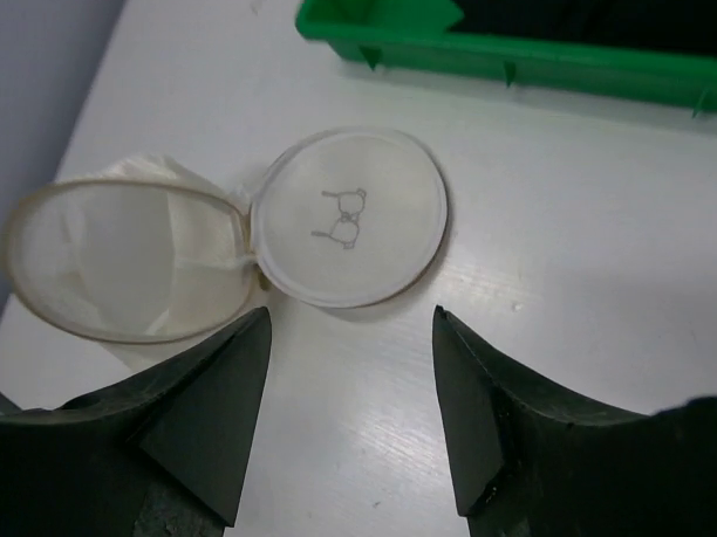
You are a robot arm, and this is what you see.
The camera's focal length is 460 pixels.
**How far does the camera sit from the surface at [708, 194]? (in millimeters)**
about 282 millimeters

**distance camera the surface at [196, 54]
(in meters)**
about 0.53 meters

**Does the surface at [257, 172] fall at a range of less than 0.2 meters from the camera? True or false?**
false

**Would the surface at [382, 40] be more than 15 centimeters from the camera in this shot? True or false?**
true

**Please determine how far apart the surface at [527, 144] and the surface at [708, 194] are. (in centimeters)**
about 12 centimeters

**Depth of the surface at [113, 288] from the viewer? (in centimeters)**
about 38 centimeters

